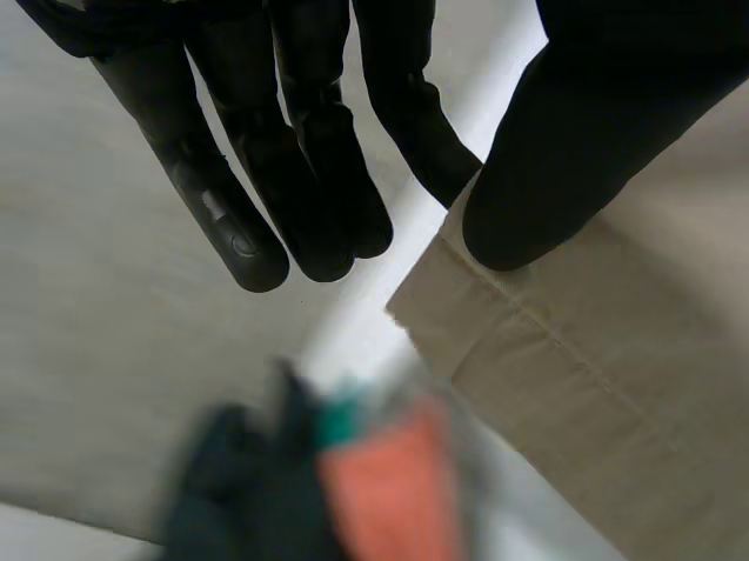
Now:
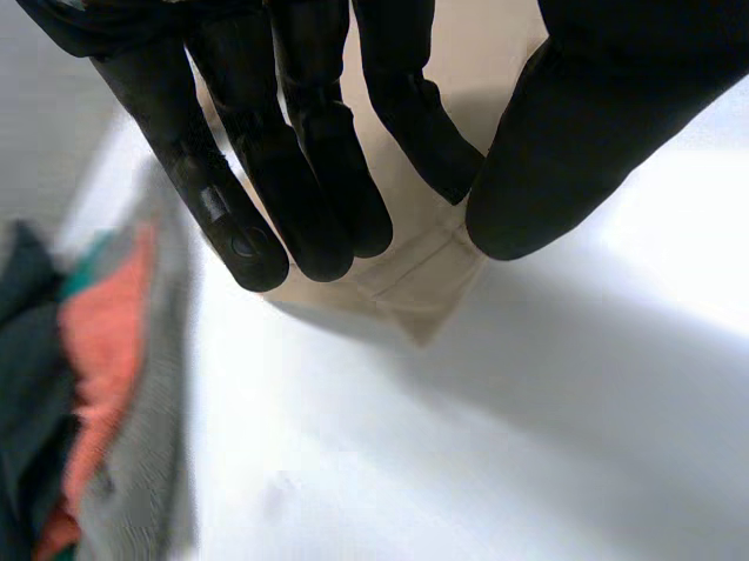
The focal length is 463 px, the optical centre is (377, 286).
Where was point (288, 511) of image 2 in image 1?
out of view
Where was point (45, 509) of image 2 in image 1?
out of view
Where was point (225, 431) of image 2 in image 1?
out of view
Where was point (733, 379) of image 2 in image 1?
out of view
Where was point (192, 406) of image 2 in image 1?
out of view
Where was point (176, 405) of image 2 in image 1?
out of view
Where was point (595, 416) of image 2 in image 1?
out of view
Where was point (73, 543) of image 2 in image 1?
out of view
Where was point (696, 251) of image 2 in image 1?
out of view
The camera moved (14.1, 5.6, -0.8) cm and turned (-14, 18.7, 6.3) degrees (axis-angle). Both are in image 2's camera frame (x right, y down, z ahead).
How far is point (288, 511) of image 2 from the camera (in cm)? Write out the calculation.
Same point in image 1: out of view, so can't triangulate
Estimated depth ≈ 26.1 cm
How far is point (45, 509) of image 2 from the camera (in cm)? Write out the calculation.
Same point in image 1: out of view, so can't triangulate
Estimated depth ≈ 31.7 cm
